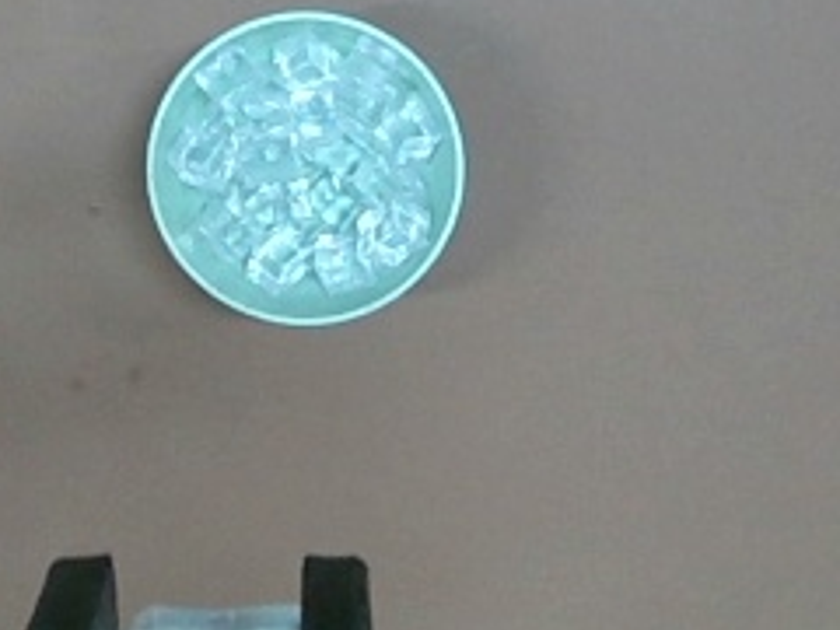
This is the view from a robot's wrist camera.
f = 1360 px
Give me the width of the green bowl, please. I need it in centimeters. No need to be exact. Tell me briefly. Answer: Close to 14 cm.
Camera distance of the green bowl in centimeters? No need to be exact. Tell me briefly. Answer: It's about 60 cm away.
